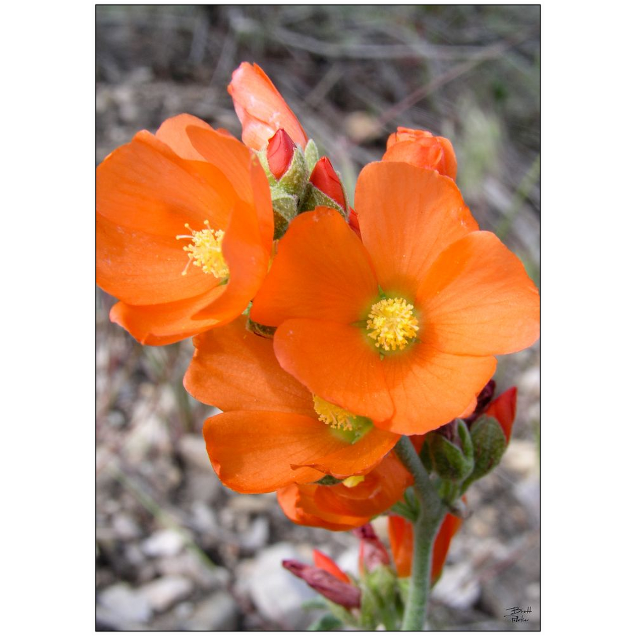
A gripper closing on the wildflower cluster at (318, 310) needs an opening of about 0.05 meters.
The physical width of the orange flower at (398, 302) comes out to 0.03 meters.
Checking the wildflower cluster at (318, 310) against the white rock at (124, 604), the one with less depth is the wildflower cluster.
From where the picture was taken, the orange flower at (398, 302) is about 0.11 meters away.
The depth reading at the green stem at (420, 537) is 0.13 meters.
